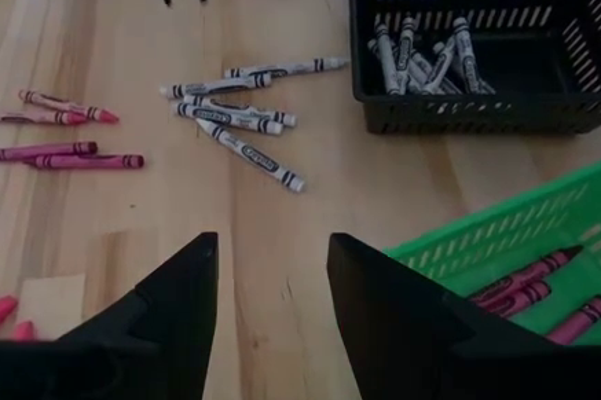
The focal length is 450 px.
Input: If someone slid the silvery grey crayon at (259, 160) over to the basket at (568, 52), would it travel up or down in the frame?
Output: up
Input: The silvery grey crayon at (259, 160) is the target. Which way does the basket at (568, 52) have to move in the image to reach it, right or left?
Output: left
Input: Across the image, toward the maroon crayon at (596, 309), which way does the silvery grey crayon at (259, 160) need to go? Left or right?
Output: right
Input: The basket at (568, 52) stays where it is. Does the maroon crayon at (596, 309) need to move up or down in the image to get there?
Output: up
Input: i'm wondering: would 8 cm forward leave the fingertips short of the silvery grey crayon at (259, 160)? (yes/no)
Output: yes
